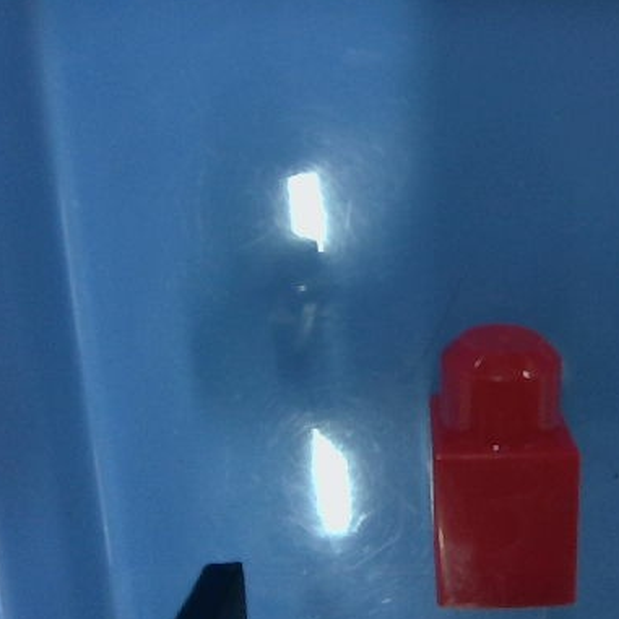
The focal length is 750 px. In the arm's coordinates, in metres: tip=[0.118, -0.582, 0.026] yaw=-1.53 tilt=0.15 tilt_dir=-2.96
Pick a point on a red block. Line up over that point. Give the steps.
Red block: pixel (507, 458)
Spot straight below the gripper: (469, 567)
Error right in the image ≈ 0.008 m
Error up in the image ≈ 0.026 m
Image right, in the arm's axes = (cos(yaw), sin(yaw)) = (cos(-1.53), sin(-1.53)) = (0.041, -0.999)
Image up, in the arm's axes = (-sin(yaw), cos(yaw)) = (0.999, 0.041)
Move = error right * image right + error up * image up = 0.008 * (0.041, -0.999) + 0.026 * (0.999, 0.041) = (0.026, -0.007) m
Target = tip + move = (0.118, -0.582) + (0.026, -0.007) = (0.144, -0.589) m
Length of the move = sqrt(0.026^2 + (-0.007)^2) = 0.027 m
Lined up already (within 0.02 m)? 0.027 >= 0.02, so no
